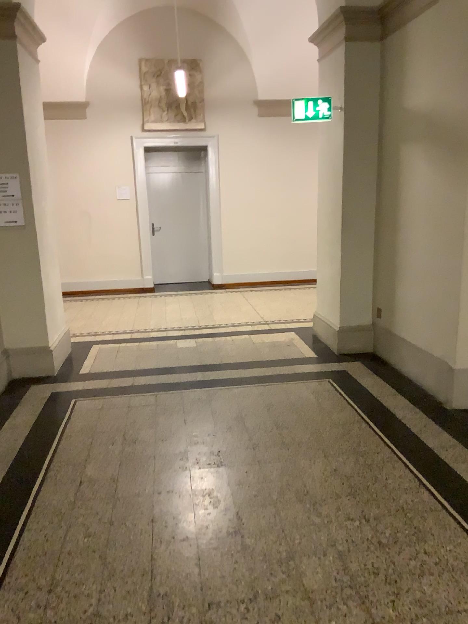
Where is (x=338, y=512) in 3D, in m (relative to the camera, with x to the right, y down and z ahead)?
(0.51, 1.00, 2.50)

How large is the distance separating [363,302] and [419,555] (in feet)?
9.63

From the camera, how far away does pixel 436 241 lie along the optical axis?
12.2 ft

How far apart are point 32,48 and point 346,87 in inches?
107

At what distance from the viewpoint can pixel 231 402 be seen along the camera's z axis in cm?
385

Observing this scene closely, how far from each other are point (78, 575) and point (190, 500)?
67 centimetres

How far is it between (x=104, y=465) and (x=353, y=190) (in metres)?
3.24

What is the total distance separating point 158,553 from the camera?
225 cm

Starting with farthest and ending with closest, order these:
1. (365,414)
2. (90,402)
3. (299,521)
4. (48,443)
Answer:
(90,402)
(365,414)
(48,443)
(299,521)

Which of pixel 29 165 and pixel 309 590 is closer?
pixel 309 590

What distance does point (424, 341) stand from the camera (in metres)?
3.97

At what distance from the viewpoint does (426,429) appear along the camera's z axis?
3.32m

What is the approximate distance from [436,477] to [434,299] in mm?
1458

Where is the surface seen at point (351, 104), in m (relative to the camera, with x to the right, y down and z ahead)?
(1.06, -1.79, 4.61)

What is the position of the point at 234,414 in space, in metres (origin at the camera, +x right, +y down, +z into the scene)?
(0.01, 0.77, 3.64)

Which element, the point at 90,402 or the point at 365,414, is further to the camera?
the point at 90,402

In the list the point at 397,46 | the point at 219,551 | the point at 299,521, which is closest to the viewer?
the point at 219,551

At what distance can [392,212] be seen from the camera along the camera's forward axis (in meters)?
4.50

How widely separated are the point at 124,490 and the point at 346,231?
3.15 m

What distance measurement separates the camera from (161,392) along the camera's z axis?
160 inches

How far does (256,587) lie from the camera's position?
2.05m

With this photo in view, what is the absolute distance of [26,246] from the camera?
4453mm

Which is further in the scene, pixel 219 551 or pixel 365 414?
pixel 365 414
